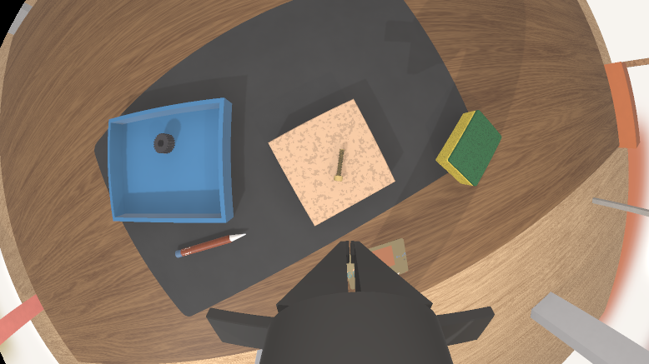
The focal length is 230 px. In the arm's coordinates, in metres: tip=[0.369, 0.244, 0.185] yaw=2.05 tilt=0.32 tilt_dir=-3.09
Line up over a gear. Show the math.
Gear: at (167, 143)
Spot straight below the gripper: (331, 209)
Error right in the picture ≈ -0.201 m
Error up in the picture ≈ 0.079 m
Picture right, in the arm's axes = (cos(yaw), sin(yaw)) = (cos(2.05), sin(2.05)) = (-0.461, 0.887)
Picture up, in the arm's axes = (-sin(yaw), cos(yaw)) = (-0.887, -0.461)
Move = error right × picture right + error up × picture up = -0.201 × (-0.461, 0.887) + 0.079 × (-0.887, -0.461) = (0.023, -0.215) m
Goal = tip + move = (0.369, 0.244) + (0.023, -0.215) = (0.392, 0.029) m
Length of the move = √(0.023² + (-0.215)²) = 0.216 m
Lined up before the move (within 0.02 m)? 0.216 ≥ 0.02, so no
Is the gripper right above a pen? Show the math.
Pen: at (207, 245)
Spot straight below the gripper: (331, 209)
Error right in the picture ≈ -0.157 m
Error up in the picture ≈ -0.050 m
Picture right, in the arm's axes = (cos(yaw), sin(yaw)) = (cos(2.05), sin(2.05)) = (-0.461, 0.887)
Picture up, in the arm's axes = (-sin(yaw), cos(yaw)) = (-0.887, -0.461)
Move = error right × picture right + error up × picture up = -0.157 × (-0.461, 0.887) + (-0.050) × (-0.887, -0.461) = (0.117, -0.116) m
Goal = tip + move = (0.369, 0.244) + (0.117, -0.116) = (0.486, 0.128) m
Length of the move = √(0.117² + (-0.116)²) = 0.165 m
Lined up (within 0.02 m)? 0.165 ≥ 0.02, so no
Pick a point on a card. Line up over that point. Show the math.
Card: at (387, 254)
Spot straight below the gripper: (331, 209)
Error right in the picture ≈ 0.079 m
Error up in the picture ≈ -0.069 m
Picture right, in the arm's axes = (cos(yaw), sin(yaw)) = (cos(2.05), sin(2.05)) = (-0.461, 0.887)
Picture up, in the arm's axes = (-sin(yaw), cos(yaw)) = (-0.887, -0.461)
Move = error right × picture right + error up × picture up = 0.079 × (-0.461, 0.887) + (-0.069) × (-0.887, -0.461) = (0.025, 0.102) m
Goal = tip + move = (0.369, 0.244) + (0.025, 0.102) = (0.394, 0.346) m
Length of the move = √(0.025² + 0.102²) = 0.105 m
Lined up before the move (within 0.02 m)? 0.105 ≥ 0.02, so no
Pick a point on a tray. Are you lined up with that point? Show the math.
Tray: at (176, 172)
Spot straight below the gripper: (331, 209)
Error right in the picture ≈ -0.198 m
Error up in the picture ≈ 0.043 m
Picture right, in the arm's axes = (cos(yaw), sin(yaw)) = (cos(2.05), sin(2.05)) = (-0.461, 0.887)
Picture up, in the arm's axes = (-sin(yaw), cos(yaw)) = (-0.887, -0.461)
Move = error right × picture right + error up × picture up = -0.198 × (-0.461, 0.887) + 0.043 × (-0.887, -0.461) = (0.053, -0.195) m
Goal = tip + move = (0.369, 0.244) + (0.053, -0.195) = (0.422, 0.049) m
Length of the move = √(0.053² + (-0.195)²) = 0.202 m
Lined up (within 0.02 m)? 0.202 ≥ 0.02, so no
